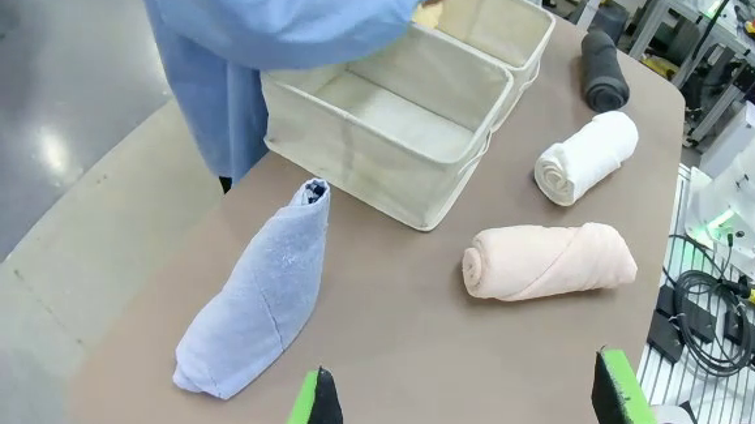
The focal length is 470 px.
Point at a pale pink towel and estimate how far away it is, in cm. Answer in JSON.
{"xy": [511, 262], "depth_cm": 54.0}
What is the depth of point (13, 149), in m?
1.490
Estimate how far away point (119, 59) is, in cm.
186.2
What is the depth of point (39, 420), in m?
1.035
